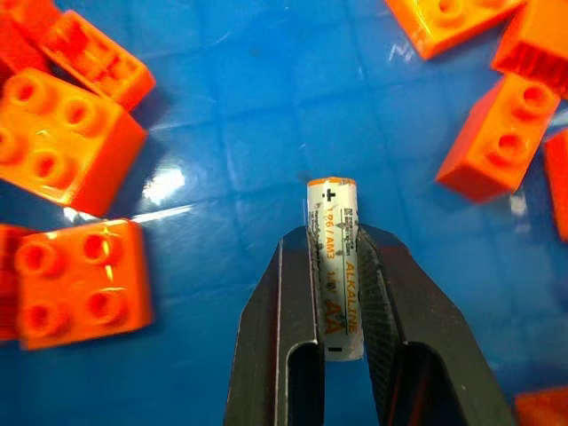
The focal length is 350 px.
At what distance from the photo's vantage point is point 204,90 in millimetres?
125

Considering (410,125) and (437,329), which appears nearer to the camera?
(437,329)

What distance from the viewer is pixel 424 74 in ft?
0.416

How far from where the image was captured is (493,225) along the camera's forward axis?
0.116 m

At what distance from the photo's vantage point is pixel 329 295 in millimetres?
92

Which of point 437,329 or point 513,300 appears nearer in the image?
point 437,329

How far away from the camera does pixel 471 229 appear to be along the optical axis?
0.116 metres

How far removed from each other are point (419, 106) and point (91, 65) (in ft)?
0.369

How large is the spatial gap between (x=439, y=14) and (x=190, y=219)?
0.109m

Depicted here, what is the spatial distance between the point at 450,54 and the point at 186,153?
10.2 centimetres

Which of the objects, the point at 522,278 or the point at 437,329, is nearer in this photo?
the point at 437,329

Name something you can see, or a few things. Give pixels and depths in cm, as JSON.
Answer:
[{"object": "flat orange plastic bricks", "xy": [67, 141], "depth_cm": 10.0}, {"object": "small silver-grey battery", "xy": [334, 256], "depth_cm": 9.3}]

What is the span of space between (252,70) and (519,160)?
91 mm

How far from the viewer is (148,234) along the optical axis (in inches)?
4.46

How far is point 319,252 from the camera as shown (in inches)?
3.71

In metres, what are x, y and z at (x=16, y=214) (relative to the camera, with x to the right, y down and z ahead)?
(-0.085, 0.000, 0.112)

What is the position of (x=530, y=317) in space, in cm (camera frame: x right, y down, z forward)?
(8.0, 3.3, 11.1)

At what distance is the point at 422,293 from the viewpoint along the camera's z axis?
0.221 feet
